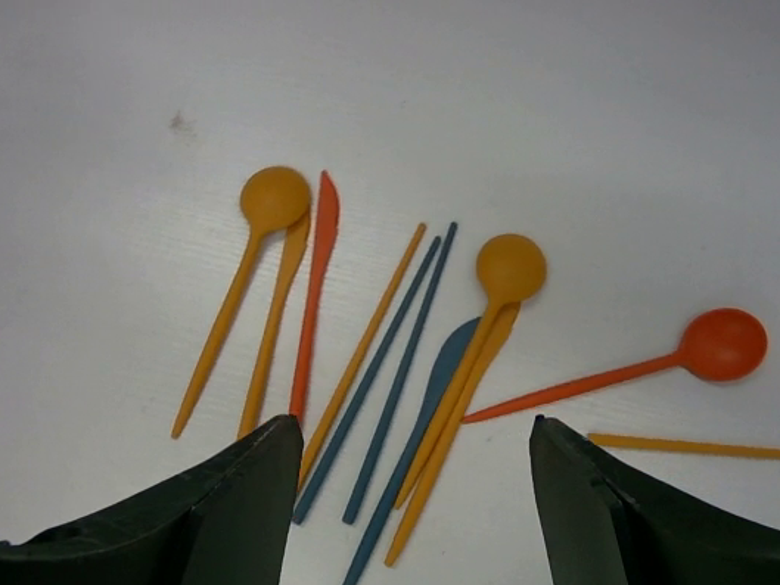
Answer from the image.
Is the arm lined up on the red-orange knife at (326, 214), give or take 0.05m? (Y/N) N
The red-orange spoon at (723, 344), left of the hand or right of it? right
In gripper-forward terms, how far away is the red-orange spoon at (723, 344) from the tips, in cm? about 13.2cm
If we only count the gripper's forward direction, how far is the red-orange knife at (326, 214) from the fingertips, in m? about 0.209m
